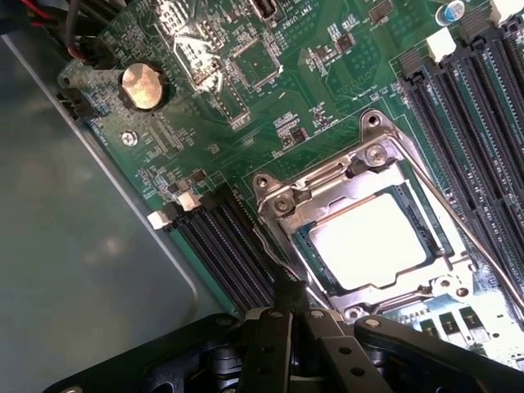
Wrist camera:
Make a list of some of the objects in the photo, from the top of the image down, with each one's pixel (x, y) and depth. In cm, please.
1. green motherboard: [279, 88], 13.6 cm
2. black RAM slot: [418, 97], 12.2 cm
3. silver screw: [128, 137], 15.9 cm
4. silver screw: [377, 155], 13.2 cm
5. silver screw: [283, 204], 15.0 cm
6. black RAM slot: [219, 232], 16.5 cm
7. silver screw: [352, 313], 16.4 cm

